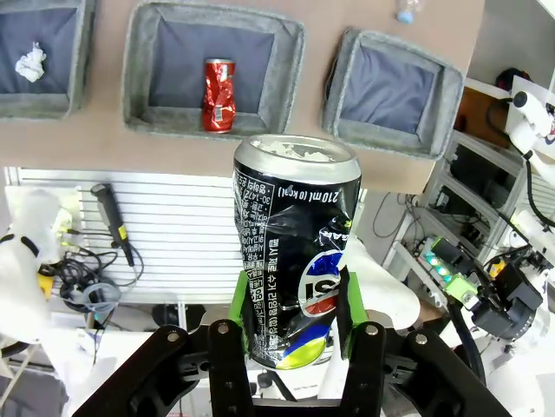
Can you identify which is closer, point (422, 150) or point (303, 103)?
point (303, 103)

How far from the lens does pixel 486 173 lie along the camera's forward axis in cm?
182.1

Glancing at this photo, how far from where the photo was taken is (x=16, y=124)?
0.44 metres

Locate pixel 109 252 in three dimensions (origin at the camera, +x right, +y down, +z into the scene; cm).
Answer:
(-48.8, 11.1, 79.4)

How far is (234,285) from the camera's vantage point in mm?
1006

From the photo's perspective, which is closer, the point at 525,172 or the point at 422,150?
the point at 422,150

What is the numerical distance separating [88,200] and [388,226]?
1.89 metres

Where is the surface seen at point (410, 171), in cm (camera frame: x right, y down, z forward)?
(33.0, -10.6, 76.2)

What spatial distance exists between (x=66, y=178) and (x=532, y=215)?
2.02 metres

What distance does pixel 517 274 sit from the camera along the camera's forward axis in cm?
32.8

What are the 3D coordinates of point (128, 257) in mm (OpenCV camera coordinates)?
(-431, 125, 807)

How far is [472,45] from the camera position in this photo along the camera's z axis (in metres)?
0.60

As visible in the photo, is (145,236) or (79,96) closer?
(79,96)

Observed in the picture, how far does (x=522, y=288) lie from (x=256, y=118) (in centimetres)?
52.4

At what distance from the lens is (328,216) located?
0.11 metres

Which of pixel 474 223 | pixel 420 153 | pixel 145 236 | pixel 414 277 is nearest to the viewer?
pixel 420 153

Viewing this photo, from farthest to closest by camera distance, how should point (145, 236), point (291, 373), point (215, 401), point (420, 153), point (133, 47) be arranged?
point (291, 373)
point (145, 236)
point (420, 153)
point (133, 47)
point (215, 401)

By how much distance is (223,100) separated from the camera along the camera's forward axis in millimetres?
505

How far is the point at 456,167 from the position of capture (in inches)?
69.17

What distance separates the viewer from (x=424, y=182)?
2.616ft

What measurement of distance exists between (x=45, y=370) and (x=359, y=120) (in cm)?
269.4

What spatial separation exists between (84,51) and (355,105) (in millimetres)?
530

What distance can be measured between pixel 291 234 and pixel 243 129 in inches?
19.76
